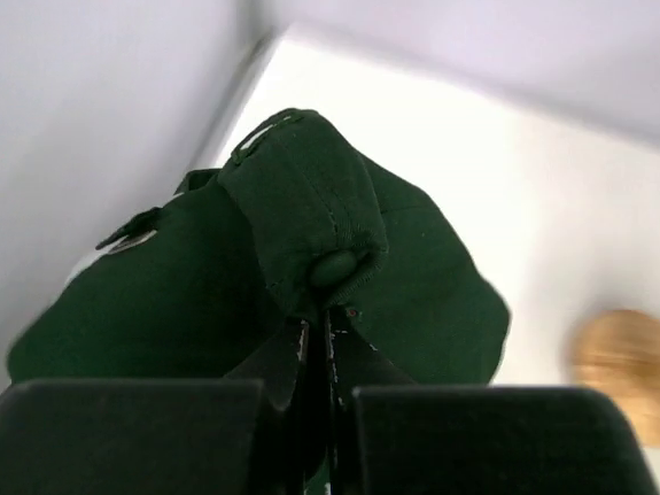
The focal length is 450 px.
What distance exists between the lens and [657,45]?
55.2cm

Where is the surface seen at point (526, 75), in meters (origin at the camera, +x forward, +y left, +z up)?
(0.644, -0.282, 0.247)

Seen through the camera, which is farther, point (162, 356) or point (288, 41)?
point (288, 41)

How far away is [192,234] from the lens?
0.166 meters

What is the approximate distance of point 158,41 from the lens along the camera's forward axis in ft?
1.530

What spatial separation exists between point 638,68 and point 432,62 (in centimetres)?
26.8

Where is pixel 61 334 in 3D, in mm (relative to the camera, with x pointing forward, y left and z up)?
(147, 90, -29)

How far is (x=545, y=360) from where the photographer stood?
0.545 metres

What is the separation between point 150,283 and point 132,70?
36.3 centimetres

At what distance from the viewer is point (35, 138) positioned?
33.8 cm

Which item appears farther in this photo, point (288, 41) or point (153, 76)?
point (288, 41)

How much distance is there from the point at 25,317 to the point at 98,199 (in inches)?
5.18

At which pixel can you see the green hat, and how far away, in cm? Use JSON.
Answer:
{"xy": [295, 224], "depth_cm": 14.0}

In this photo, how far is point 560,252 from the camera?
0.602m

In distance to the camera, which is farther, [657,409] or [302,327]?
[657,409]

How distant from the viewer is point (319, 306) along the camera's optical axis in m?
0.129

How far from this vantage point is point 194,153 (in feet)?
2.078

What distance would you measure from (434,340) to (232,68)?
62.5 cm
